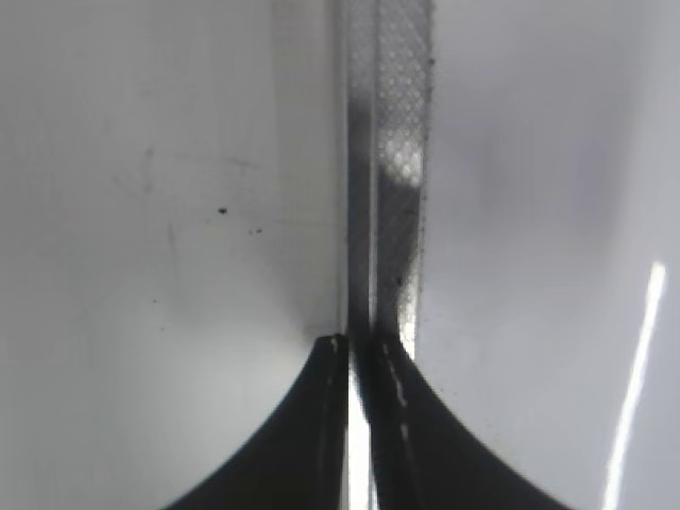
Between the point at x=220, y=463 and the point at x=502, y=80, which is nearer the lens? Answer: point at x=502, y=80
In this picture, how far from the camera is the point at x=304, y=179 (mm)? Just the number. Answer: 106
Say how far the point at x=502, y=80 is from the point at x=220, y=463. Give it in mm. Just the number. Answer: 106
